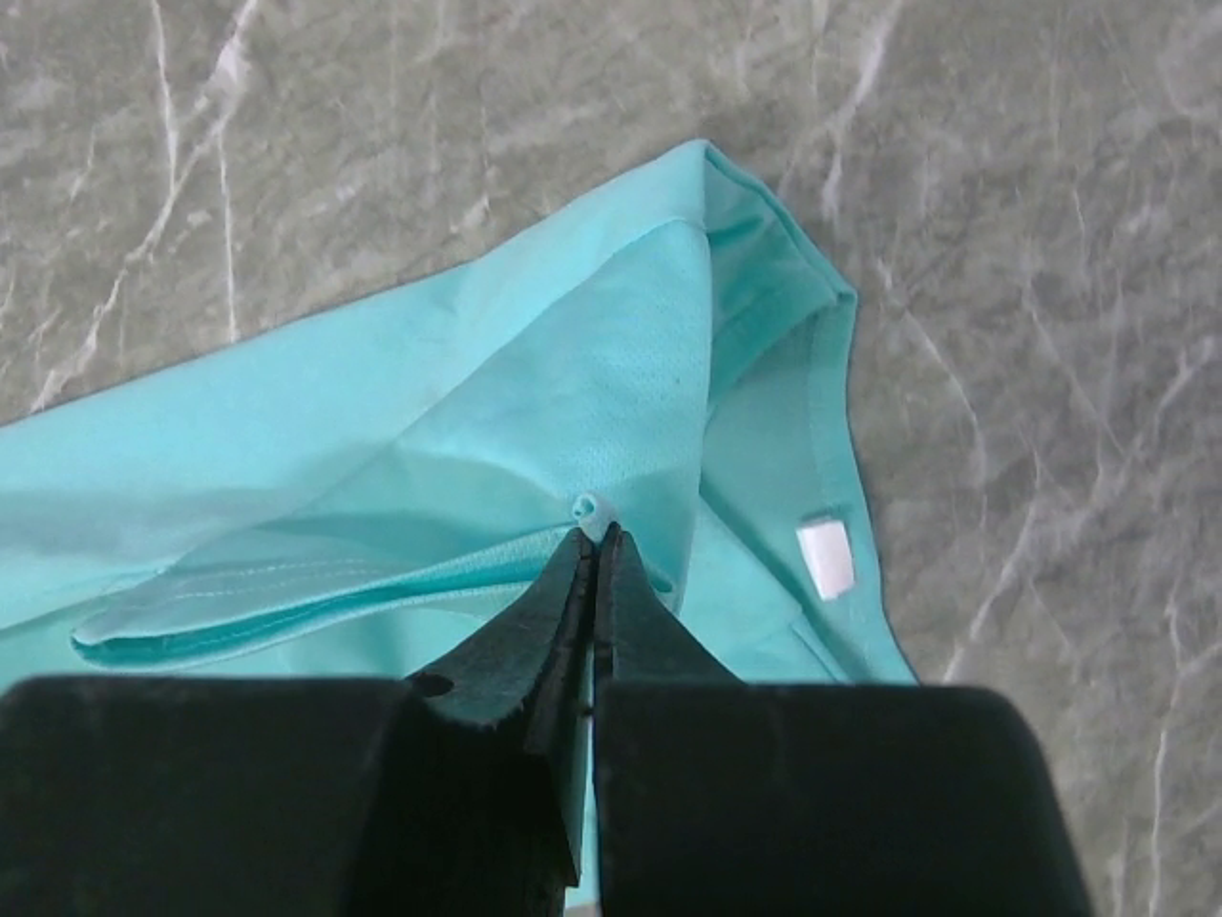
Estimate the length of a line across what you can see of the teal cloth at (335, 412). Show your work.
Actual size ≈ 30.5 cm
Endpoints: (39, 414), (845, 411)
Apparent size = sqrt((845 - 39)^2 + (414 - 411)^2) = 806 px
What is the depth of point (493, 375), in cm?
23.0
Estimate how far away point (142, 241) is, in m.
0.277
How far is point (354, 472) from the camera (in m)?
0.255
